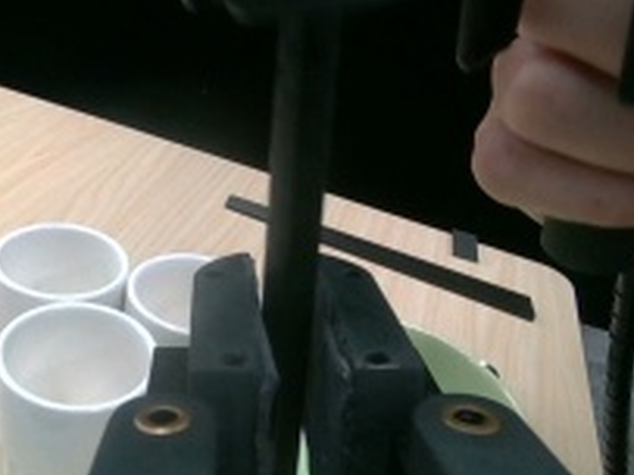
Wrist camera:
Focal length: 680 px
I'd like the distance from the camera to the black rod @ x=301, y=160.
The z-distance from the camera to the black rod @ x=301, y=160 is 8 centimeters.
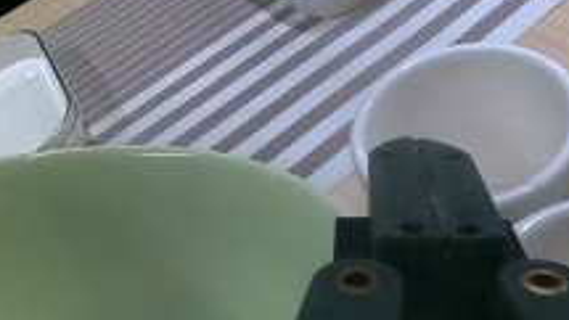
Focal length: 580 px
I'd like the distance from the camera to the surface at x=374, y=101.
The z-distance from the camera to the surface at x=374, y=101 is 17 centimeters.
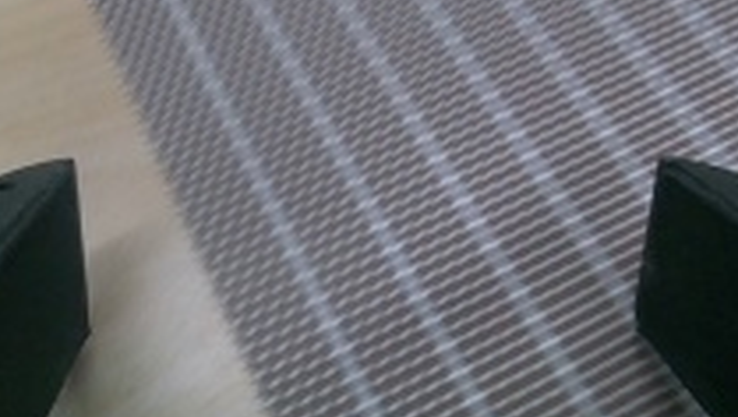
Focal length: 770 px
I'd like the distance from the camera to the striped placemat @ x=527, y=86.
The z-distance from the camera to the striped placemat @ x=527, y=86 is 12 centimeters.
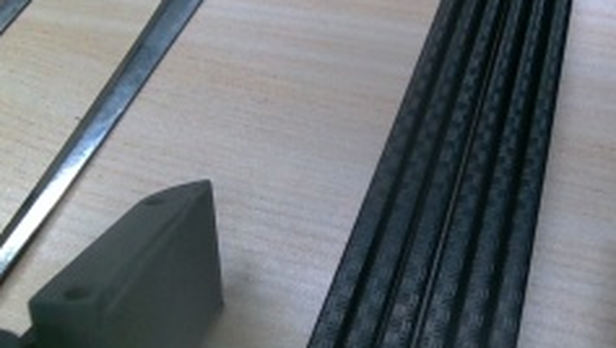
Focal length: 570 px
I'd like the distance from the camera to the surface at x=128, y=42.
The z-distance from the camera to the surface at x=128, y=42 is 14 centimeters.
